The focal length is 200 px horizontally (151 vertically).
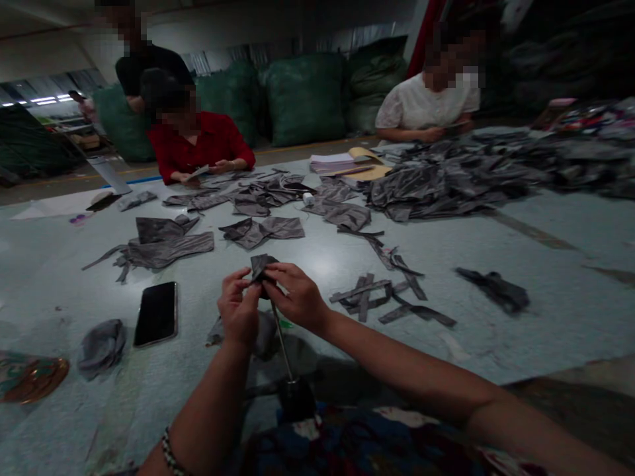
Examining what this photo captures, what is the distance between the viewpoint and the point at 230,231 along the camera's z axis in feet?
1.803

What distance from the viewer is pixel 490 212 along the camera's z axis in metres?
0.715

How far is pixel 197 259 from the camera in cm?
50.7

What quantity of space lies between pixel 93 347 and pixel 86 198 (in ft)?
3.587

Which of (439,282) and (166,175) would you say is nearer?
(439,282)

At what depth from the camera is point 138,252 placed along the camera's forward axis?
17.94 inches

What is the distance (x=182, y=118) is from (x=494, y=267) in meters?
1.386

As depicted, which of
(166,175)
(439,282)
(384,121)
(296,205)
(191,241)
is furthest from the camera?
(384,121)

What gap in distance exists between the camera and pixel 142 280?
43.2 cm

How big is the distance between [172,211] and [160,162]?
0.463 meters

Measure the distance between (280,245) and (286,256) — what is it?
58 millimetres

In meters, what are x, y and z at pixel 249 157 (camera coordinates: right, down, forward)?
(-0.357, -0.565, 1.000)

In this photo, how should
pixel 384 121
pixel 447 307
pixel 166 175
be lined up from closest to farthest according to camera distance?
pixel 447 307, pixel 166 175, pixel 384 121

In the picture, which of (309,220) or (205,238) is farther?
(309,220)

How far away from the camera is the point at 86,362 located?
28.1cm

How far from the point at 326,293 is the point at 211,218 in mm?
504

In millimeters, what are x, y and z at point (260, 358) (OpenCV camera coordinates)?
(-94, 265, 331)

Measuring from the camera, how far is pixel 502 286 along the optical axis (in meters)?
0.460

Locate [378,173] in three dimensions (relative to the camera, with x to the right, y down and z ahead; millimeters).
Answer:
(244, -360, 917)

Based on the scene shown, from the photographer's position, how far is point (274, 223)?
0.627 metres

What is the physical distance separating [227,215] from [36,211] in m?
1.119

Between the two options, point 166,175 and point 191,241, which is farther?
point 166,175

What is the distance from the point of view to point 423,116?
121.8 centimetres
